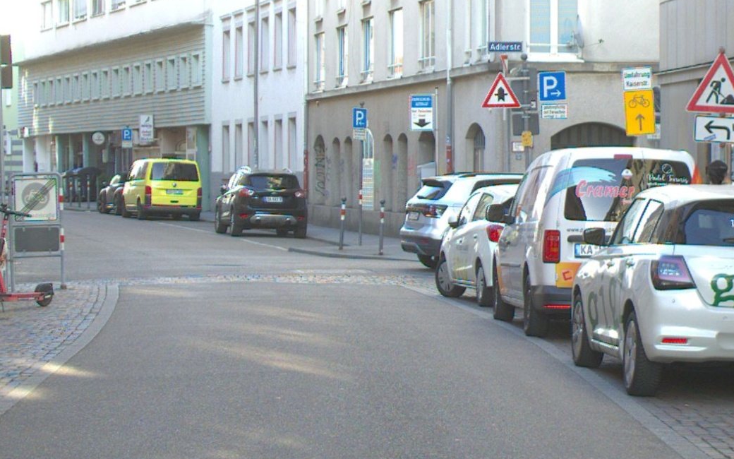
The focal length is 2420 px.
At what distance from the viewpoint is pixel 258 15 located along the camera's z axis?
78.7 metres

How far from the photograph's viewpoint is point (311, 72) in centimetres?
6999

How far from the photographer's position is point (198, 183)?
74537 mm

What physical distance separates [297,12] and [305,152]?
415cm

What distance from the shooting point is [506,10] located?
4752cm

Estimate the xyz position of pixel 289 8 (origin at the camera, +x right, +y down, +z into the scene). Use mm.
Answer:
(-2377, -6707, 73755)

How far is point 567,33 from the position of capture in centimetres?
4627

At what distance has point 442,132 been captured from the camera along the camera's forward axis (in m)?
52.9

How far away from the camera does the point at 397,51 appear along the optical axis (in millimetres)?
57709

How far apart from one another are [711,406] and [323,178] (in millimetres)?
51441

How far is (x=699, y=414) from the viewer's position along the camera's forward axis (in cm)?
1571

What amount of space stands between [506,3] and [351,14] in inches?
678

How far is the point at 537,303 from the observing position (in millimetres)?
24220

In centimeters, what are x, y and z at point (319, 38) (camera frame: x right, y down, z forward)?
(-138, -549, 6992)

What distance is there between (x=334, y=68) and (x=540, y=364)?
1887 inches

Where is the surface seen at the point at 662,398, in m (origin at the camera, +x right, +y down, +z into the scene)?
(2.05, 1.16, 16.74)
